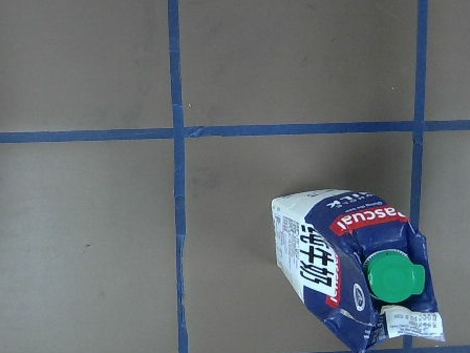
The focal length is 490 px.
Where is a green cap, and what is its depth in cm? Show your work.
Pixel: (396, 278)
Opposite edges: (369, 280), (423, 271)
Size in the image = sqrt((423 - 369)^2 + (280 - 271)^2) = 55 px
Actual size: about 3.5 cm
Distance from the camera = focal length * actual size / size in the image = 490 * 3.5 / 55 = 31.2 cm
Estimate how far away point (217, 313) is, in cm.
50.7
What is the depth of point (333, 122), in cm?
48.0
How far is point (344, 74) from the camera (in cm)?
47.2
